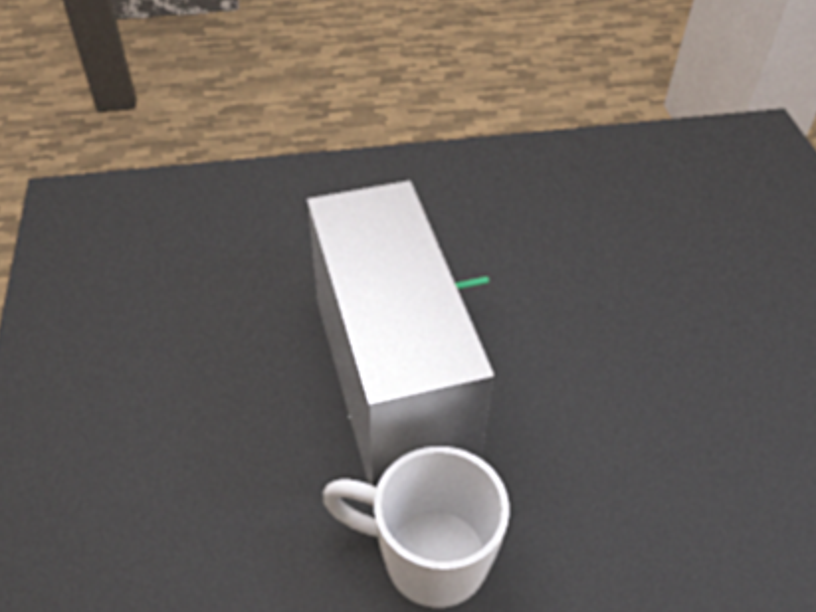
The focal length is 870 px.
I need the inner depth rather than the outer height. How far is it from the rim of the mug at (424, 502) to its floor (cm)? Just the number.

7

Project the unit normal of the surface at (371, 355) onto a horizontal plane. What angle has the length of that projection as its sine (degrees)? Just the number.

0

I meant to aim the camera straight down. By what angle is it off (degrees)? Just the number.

41

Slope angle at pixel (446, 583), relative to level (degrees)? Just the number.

85

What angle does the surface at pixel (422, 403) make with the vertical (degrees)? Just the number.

0

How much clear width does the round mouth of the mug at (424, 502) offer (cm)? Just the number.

7

